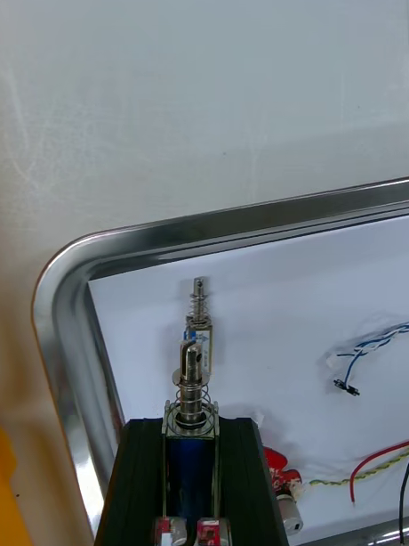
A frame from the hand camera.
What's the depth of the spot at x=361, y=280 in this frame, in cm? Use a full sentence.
Relative to the camera, the spot at x=361, y=280 sits at a depth of 20.8cm.
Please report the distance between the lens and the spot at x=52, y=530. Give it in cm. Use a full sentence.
In camera coordinates, the spot at x=52, y=530 has a depth of 21.3cm.
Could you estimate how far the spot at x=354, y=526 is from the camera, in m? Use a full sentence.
The spot at x=354, y=526 appears at a camera distance of 0.246m.
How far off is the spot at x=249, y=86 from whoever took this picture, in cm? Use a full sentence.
From the lens, the spot at x=249, y=86 is about 17.9cm away.
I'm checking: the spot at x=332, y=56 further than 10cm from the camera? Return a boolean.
True
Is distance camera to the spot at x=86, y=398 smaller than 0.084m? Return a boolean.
False
